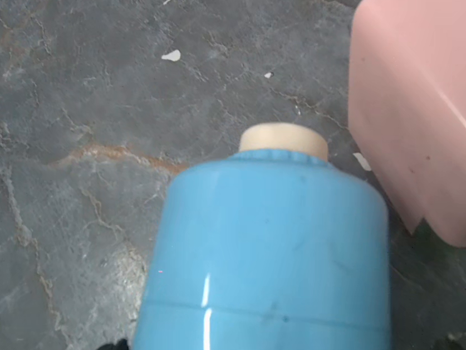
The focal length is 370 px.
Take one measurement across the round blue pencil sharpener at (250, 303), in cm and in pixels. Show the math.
Real size: about 5.1 cm
Edges: (141, 303), (390, 303)
Size in the image = 390 - 141 = 249 px
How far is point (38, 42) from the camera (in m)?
0.223
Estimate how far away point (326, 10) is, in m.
0.201
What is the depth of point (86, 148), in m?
0.188
